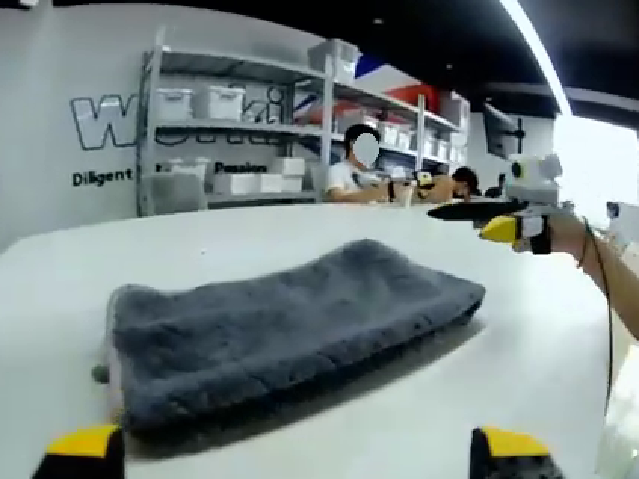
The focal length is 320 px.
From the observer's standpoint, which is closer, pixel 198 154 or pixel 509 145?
pixel 509 145

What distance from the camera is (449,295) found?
0.997 ft

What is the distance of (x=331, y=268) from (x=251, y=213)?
2.485 feet

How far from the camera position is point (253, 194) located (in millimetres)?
2452

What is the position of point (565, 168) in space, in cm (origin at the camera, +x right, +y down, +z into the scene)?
(426.3, -143.3, 421.6)

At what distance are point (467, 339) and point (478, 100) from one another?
598.9 cm

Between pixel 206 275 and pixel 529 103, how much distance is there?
6163 mm

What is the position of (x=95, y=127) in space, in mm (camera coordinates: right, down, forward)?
(-1762, -982, 1981)

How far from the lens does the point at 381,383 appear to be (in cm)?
22.3

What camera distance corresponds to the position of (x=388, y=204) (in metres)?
1.631

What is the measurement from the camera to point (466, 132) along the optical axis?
4763 millimetres

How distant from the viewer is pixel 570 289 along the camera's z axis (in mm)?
488

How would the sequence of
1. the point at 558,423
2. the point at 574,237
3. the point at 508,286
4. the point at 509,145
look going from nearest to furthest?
the point at 558,423
the point at 574,237
the point at 508,286
the point at 509,145

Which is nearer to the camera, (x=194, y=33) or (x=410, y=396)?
(x=410, y=396)

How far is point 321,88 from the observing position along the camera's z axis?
9.912 feet

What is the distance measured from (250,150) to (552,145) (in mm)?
5075

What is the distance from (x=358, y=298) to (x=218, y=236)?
0.481 m

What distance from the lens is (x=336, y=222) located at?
3.077ft

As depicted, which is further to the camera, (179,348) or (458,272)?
(458,272)

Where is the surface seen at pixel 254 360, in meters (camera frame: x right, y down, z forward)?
(-0.041, 0.075, 0.185)

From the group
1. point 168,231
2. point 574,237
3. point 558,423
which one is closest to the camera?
point 558,423

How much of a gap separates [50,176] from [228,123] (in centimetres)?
148.1

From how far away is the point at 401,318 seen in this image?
0.825 feet
